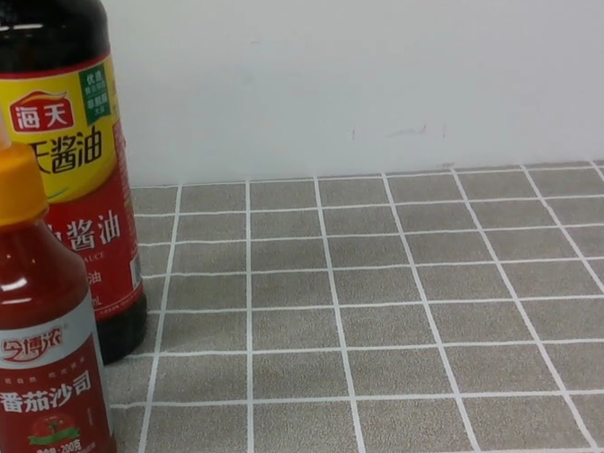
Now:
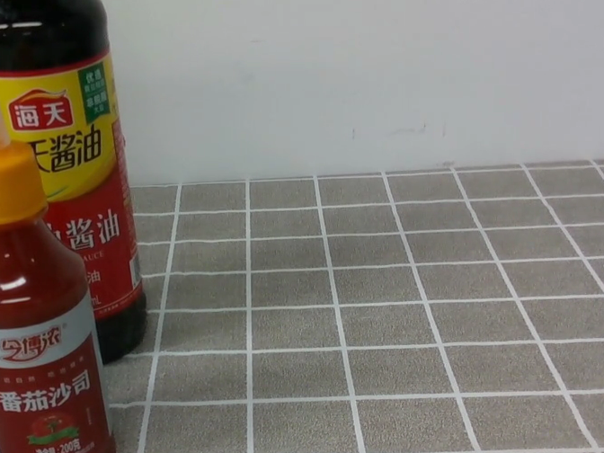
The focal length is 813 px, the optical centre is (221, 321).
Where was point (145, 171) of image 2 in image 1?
[145, 172]
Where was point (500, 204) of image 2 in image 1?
[500, 205]
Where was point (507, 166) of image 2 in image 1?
[507, 167]
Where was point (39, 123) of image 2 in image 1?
[39, 125]
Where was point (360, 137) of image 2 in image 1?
[360, 139]
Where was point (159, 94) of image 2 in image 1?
[159, 96]
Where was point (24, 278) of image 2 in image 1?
[25, 279]
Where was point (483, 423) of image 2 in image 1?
[482, 424]
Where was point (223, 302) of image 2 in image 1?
[223, 303]
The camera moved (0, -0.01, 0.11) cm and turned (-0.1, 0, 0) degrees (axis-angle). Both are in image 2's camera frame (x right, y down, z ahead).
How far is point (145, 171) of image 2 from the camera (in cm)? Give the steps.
In image 1: (145, 172)
Lens distortion: small
Corrected for the turn = (145, 172) rotated by (0.1, 0, 0) degrees = (145, 171)
Disparity in x = 145 - 145 = 0 px, too small to triangulate
Depth by eye ≈ 61.0 cm
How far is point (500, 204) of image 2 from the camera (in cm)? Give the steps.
In image 1: (500, 205)
Lens distortion: small
Corrected for the turn = (500, 205) rotated by (0.1, 0, 0) degrees = (500, 204)
Disparity in x = 500 - 500 = 0 px, too small to triangulate
Depth by eye ≈ 54.8 cm
